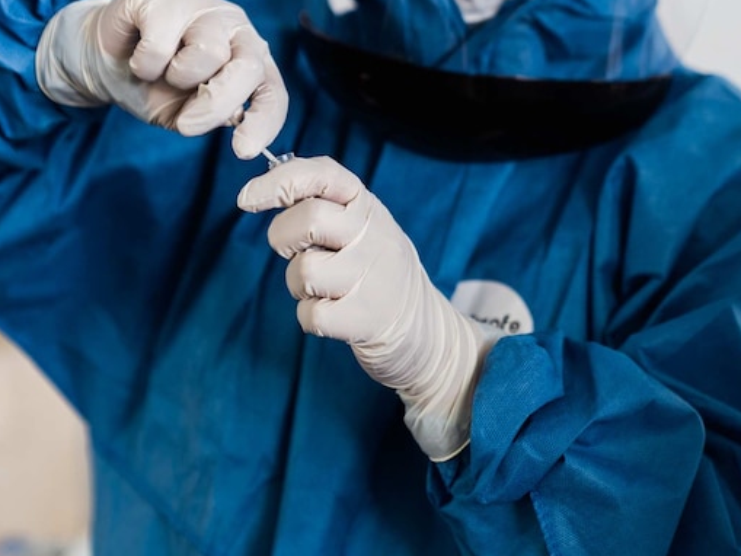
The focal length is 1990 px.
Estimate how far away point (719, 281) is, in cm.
117.7
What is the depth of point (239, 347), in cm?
126.6
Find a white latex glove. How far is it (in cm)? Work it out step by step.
Position in the image: (374, 294)
Opposite edges: (278, 166), (468, 443)
Apparent span = sqrt((468 - 278)**2 + (443 - 166)**2) = 336 px
Physical span ~ 18.3 cm
Depth = focal length * physical span / apparent span = 1990 * 18.3 / 336 = 108.4 cm
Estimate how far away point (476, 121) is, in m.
1.224
